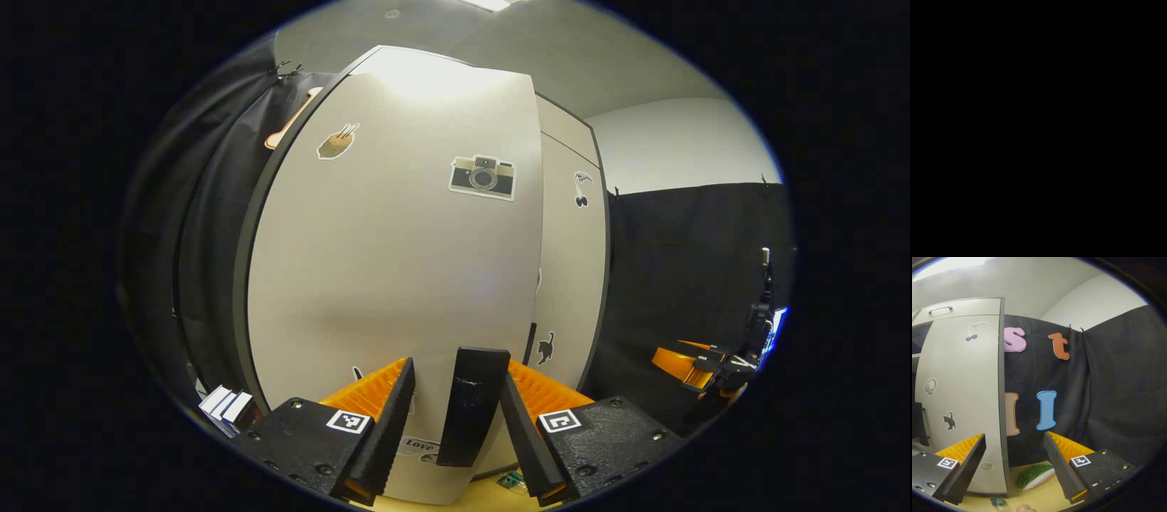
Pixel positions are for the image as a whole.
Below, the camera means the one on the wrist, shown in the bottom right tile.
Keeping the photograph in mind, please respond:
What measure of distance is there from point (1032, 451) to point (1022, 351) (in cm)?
82.2

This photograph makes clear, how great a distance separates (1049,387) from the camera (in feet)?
2.563

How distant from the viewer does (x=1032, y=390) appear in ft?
2.403

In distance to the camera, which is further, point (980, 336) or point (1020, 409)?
point (1020, 409)

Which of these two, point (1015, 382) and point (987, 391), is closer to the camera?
point (987, 391)

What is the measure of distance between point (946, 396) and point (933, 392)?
0.140 ft

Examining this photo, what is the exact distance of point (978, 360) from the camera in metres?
0.262

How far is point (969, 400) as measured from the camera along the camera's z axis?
240 millimetres

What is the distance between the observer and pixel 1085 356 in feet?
3.023

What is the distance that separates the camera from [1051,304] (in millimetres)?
1425

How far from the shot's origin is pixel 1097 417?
2.685ft

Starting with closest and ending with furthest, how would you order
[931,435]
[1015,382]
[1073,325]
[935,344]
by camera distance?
1. [931,435]
2. [935,344]
3. [1015,382]
4. [1073,325]

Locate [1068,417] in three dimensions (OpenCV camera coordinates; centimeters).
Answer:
(23.4, 27.8, 83.3)

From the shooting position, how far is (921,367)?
0.182m

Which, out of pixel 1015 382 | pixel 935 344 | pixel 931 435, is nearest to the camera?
pixel 931 435

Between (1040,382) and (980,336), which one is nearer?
(980,336)

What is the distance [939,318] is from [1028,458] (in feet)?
3.597

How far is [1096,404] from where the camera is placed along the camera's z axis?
84.5 cm

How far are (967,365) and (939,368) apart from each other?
0.086 meters

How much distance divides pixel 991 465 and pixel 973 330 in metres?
0.473

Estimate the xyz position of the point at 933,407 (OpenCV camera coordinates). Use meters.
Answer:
(-0.267, 0.068, 0.189)

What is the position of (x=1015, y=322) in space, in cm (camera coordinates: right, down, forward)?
(-15.1, -54.3, 73.8)

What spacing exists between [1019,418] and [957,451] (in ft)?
2.102
